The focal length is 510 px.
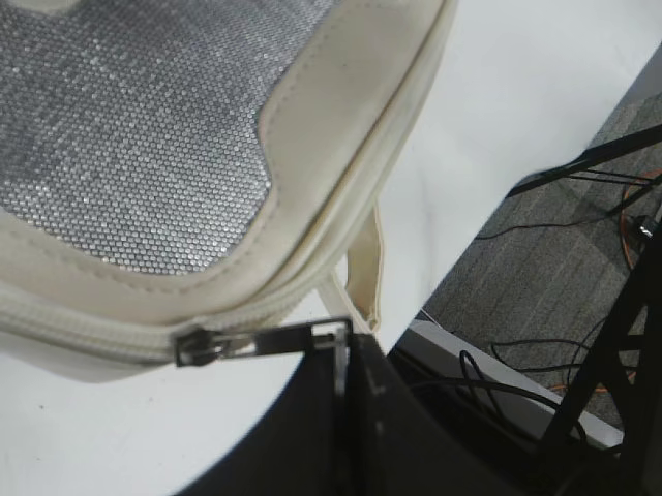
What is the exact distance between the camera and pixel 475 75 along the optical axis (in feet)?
1.073

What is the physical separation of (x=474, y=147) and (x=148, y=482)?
0.258 metres

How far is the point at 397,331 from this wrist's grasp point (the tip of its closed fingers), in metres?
0.173

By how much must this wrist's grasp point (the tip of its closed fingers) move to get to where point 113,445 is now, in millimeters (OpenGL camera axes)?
(-103, -67, -116)

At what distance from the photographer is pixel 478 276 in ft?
4.269

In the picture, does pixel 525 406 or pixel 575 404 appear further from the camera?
pixel 525 406

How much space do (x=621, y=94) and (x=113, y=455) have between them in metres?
0.387

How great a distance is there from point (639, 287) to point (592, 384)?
0.098 m

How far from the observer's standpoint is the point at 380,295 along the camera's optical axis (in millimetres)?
284

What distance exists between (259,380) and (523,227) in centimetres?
124.0

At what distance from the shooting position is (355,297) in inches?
10.91

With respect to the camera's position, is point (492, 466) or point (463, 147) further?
point (492, 466)

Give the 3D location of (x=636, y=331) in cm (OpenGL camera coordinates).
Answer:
(23.7, -7.8, -39.8)

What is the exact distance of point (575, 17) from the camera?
359 mm

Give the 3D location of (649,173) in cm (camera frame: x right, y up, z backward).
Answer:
(97.9, 17.8, -158.2)

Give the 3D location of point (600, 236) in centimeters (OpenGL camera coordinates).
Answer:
(76.4, -1.5, -145.5)

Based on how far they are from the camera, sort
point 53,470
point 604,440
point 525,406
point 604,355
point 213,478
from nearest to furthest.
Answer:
1. point 213,478
2. point 53,470
3. point 604,355
4. point 604,440
5. point 525,406

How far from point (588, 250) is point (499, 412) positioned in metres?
0.969

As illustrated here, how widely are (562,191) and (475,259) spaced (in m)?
0.357

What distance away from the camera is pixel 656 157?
159.9 centimetres

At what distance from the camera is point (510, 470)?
484 millimetres

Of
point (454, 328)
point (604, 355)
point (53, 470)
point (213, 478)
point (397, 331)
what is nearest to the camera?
point (213, 478)

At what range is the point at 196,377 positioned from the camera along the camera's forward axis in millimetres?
252

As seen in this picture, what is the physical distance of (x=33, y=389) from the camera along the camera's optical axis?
23.0cm

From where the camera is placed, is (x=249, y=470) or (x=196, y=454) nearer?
(x=249, y=470)

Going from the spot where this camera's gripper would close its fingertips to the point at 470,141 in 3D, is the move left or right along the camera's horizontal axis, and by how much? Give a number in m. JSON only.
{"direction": "right", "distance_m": 0.085}

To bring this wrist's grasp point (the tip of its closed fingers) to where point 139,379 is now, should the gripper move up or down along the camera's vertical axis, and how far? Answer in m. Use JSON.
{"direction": "down", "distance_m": 0.039}
